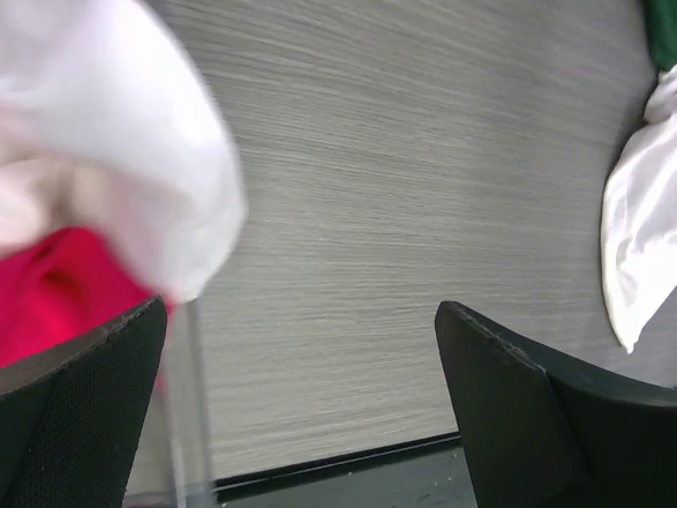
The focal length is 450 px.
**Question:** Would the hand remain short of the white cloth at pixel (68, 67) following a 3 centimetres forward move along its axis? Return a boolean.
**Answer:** true

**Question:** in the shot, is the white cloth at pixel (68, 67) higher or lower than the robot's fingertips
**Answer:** In the shot, the white cloth at pixel (68, 67) appears higher than the robot's fingertips.

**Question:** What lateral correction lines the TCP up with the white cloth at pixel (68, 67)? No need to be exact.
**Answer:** Just about 7 centimetres left.

